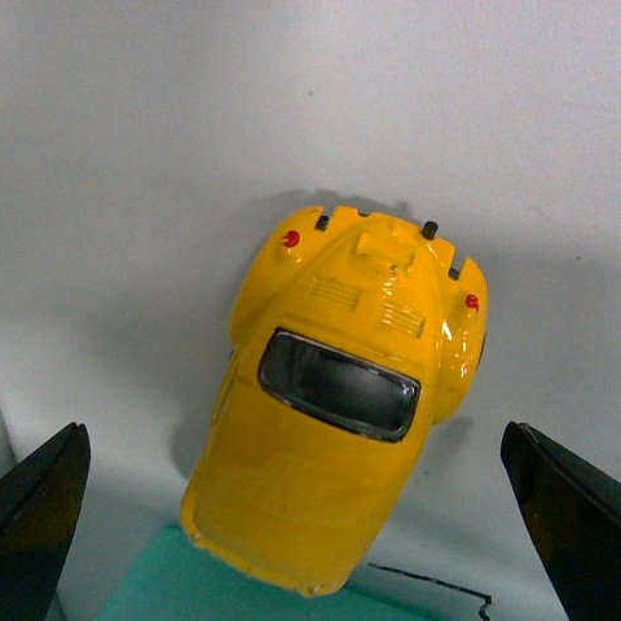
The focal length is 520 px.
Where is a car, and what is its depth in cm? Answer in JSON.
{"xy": [339, 414], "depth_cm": 8.4}
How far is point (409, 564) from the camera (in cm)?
15.0
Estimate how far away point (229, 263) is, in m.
0.118
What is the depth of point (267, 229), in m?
0.111
